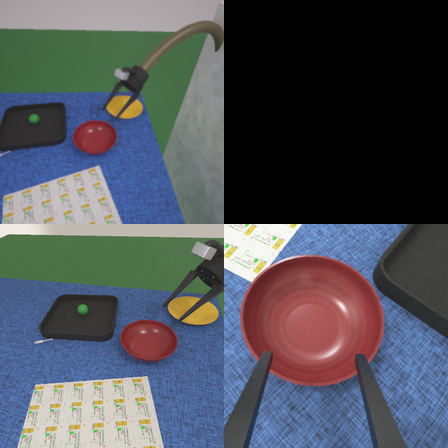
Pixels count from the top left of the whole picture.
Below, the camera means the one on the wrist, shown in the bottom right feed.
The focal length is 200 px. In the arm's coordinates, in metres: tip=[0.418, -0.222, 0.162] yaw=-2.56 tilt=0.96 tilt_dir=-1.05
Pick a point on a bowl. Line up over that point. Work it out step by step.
Bowl: at (312, 319)
Where the gripper would land if it went straight down: (306, 374)
Offset right in the picture: about 0.006 m
Offset up in the picture: about 0.075 m
Picture right, in the arm's axes = (cos(yaw), sin(yaw)) = (cos(-2.56), sin(-2.56)) = (-0.836, -0.549)
Picture up, in the arm's axes = (-sin(yaw), cos(yaw)) = (0.549, -0.836)
Move = offset right * picture right + offset up * picture up = 0.006 * (-0.836, -0.549) + 0.075 * (0.549, -0.836) = (0.036, -0.066) m
New position = tip + move = (0.418, -0.222) + (0.036, -0.066) = (0.454, -0.288) m
Distance to move = sqrt(0.036^2 + (-0.066)^2) = 0.075 m
Lined up already (within 0.02 m)? 0.075 >= 0.02, so no
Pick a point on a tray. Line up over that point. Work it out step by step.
Tray: at (440, 271)
Where the gripper would land if it went straight down: (306, 374)
Offset right in the picture: about 0.204 m
Offset up in the picture: about 0.172 m
Picture right, in the arm's axes = (cos(yaw), sin(yaw)) = (cos(-2.56), sin(-2.56)) = (-0.836, -0.549)
Picture up, in the arm's axes = (-sin(yaw), cos(yaw)) = (0.549, -0.836)
Move = offset right * picture right + offset up * picture up = 0.204 * (-0.836, -0.549) + 0.172 * (0.549, -0.836) = (-0.076, -0.256) m
New position = tip + move = (0.418, -0.222) + (-0.076, -0.256) = (0.342, -0.478) m
Distance to move = sqrt((-0.076)^2 + (-0.256)^2) = 0.267 m
Lined up already (within 0.02 m)? 0.267 >= 0.02, so no
